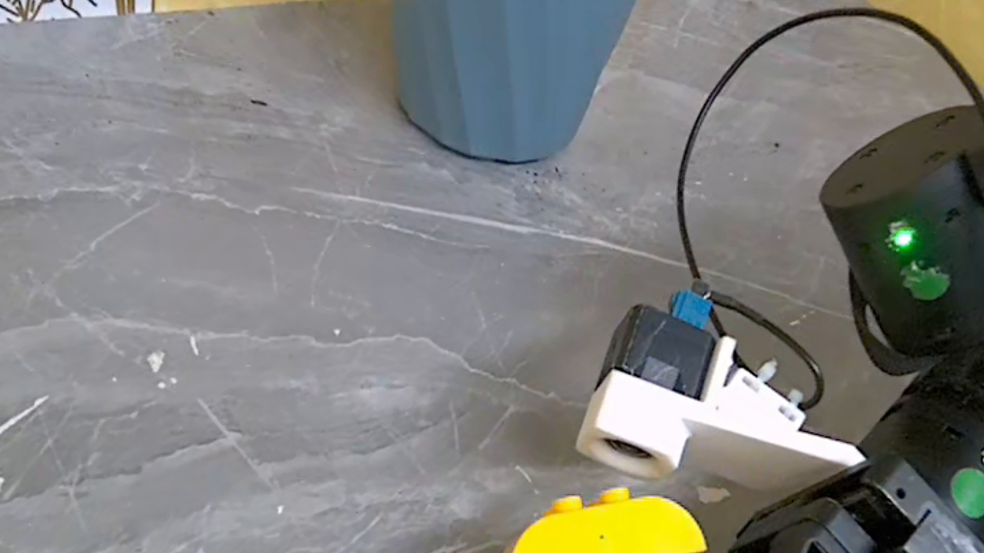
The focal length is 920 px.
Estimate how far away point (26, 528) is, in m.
0.311
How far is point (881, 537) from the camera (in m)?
0.275
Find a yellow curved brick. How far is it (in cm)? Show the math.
Location: (615, 538)
Edges: (506, 552), (692, 518)
Apparent size = √((692 - 506)² + (552 - 518)²) = 189 px
True size ≈ 5.4 cm
Distance = focal length × true size / apparent size = 920 × 5.4 / 189 = 26.3 cm
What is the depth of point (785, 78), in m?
0.683
